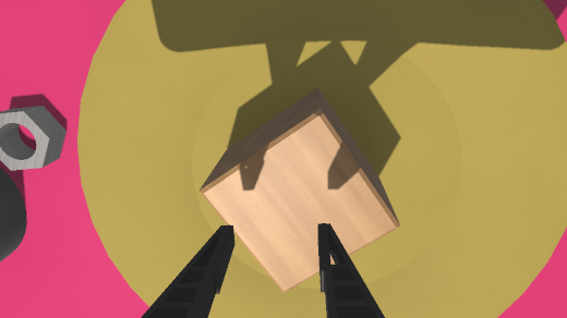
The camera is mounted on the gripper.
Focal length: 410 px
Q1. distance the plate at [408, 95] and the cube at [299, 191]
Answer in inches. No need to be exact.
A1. Best guess: 3 inches.

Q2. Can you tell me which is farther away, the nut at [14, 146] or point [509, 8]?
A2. The nut at [14, 146], it's more distant.

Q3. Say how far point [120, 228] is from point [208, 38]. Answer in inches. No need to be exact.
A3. About 4 inches.

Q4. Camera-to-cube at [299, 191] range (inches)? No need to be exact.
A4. The depth is 5 inches.

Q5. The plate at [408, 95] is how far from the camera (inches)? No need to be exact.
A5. Depth: 7 inches.

